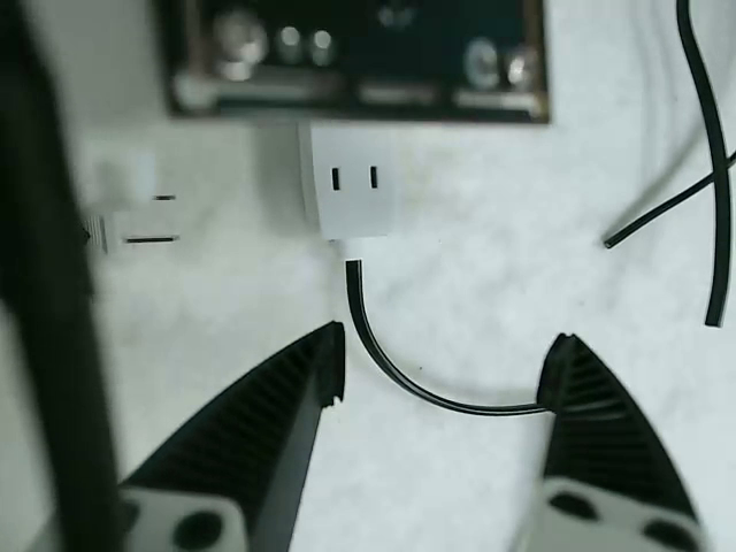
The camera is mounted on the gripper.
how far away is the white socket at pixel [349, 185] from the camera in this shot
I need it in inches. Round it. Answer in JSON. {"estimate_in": 6}
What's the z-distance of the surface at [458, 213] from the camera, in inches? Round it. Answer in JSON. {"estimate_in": 8}
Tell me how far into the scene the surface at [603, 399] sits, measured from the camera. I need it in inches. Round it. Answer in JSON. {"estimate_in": 4}
